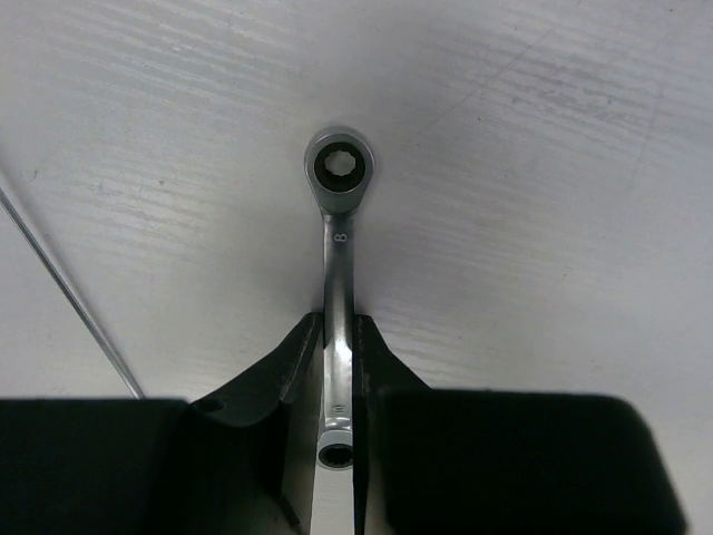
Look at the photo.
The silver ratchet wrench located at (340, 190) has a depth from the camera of 11.9 cm.
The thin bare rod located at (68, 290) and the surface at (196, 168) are 6.1 cm apart.
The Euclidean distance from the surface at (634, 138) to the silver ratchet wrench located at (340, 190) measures 8.2 cm.
